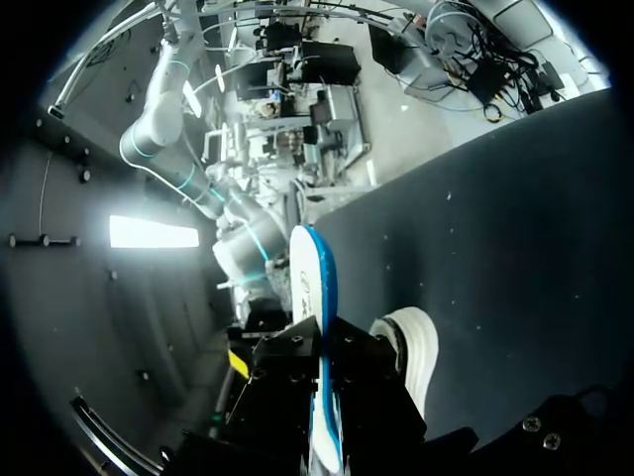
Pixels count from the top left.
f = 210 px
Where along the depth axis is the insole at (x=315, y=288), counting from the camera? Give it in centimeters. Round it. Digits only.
10
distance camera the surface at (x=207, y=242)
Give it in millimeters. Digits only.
4326
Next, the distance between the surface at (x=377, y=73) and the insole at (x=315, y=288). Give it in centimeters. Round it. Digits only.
183
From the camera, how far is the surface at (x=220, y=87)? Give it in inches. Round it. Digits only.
145
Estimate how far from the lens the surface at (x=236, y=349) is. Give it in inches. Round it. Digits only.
9
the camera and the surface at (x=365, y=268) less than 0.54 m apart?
Yes.
